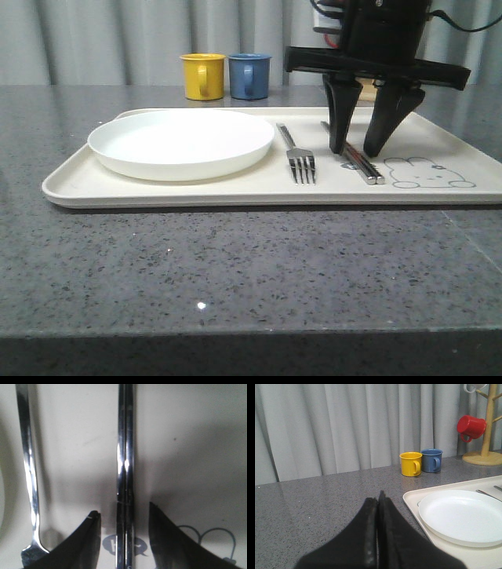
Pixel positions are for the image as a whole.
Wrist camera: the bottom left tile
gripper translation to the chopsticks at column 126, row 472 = 0 cm left, then 3 cm up, then 2 cm forward
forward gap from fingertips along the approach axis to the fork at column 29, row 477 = 2 cm
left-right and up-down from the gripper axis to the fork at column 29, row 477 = 6 cm left, then 2 cm up
